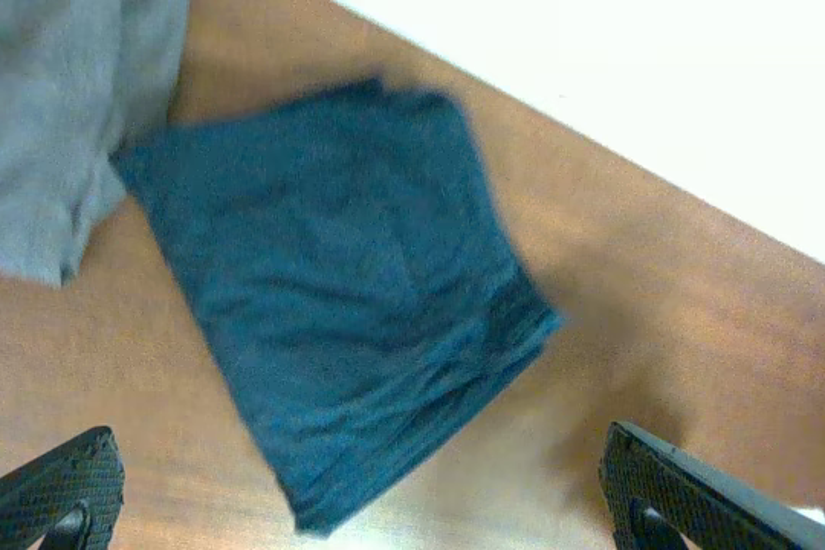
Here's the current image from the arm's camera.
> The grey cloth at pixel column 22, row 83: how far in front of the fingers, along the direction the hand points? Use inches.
10.8 in
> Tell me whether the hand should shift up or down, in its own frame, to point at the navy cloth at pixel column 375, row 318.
down
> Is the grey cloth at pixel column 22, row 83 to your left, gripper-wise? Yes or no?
yes
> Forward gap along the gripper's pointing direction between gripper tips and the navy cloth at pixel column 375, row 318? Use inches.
11.5 in
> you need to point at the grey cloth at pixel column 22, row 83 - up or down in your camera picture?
up
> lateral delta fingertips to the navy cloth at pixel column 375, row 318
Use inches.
right by 0.3 in
